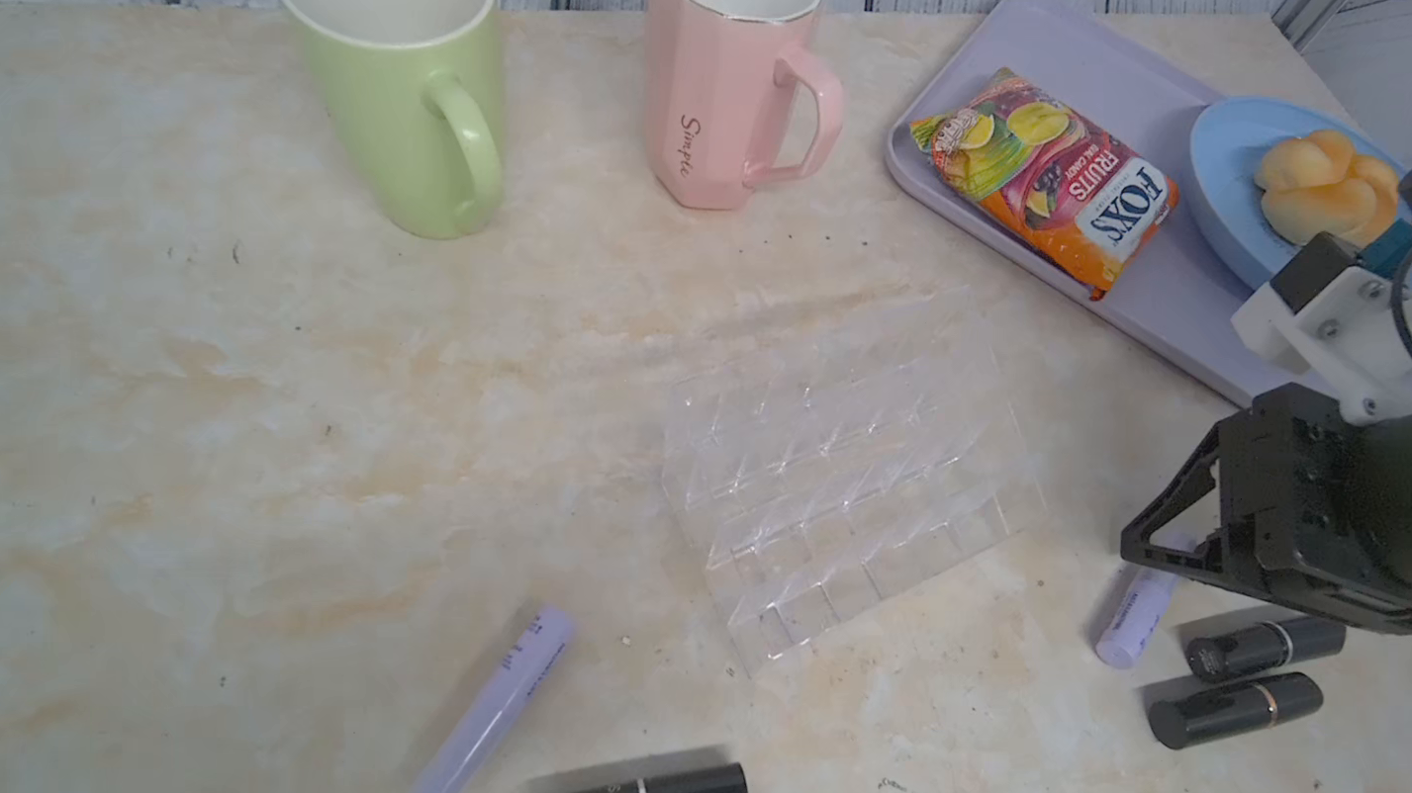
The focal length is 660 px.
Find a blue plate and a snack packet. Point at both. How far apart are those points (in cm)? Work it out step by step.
Blue plate: pixel (1242, 126), depth ≈ 47.1 cm
Snack packet: pixel (1024, 158), depth ≈ 38.7 cm
Difference across the image ≈ 20.2 cm
Depth difference = 47.1 - 38.7 = 8.4 cm
Straight-line distance = √(difference across the image² + depth difference²) = √(20.2² + 8.4²) = 21.9 cm
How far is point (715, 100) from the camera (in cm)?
30.6
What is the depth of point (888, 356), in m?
0.354
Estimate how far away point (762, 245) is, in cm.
37.4
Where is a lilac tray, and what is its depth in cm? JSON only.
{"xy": [1176, 294], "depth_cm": 40.9}
